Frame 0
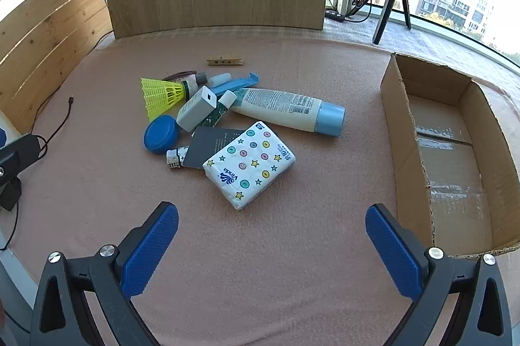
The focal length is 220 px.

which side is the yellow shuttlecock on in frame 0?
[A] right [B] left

[B]

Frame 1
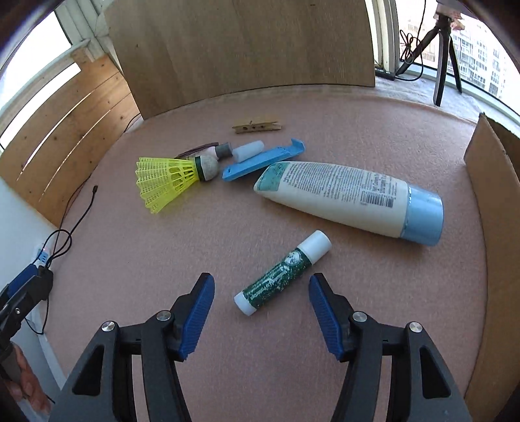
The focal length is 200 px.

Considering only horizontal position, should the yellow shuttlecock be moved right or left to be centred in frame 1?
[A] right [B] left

[A]

